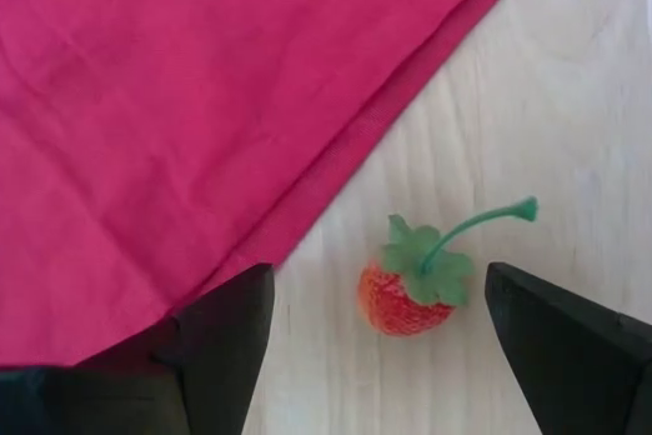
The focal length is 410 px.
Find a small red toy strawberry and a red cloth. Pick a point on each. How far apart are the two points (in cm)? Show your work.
Small red toy strawberry: pixel (411, 289), depth: about 10.9 cm
Red cloth: pixel (170, 111), depth: about 12.5 cm
Gap across the image: about 8.9 cm
Depth gap = 12.5 - 10.9 = 1.6 cm
Straight-line distance = sqrt(gap across the image^2 + depth gap^2) = sqrt(8.9^2 + 1.6^2) = 9.0 cm
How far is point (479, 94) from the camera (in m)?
0.118
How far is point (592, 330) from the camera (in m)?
0.067
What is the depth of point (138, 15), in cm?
12.7
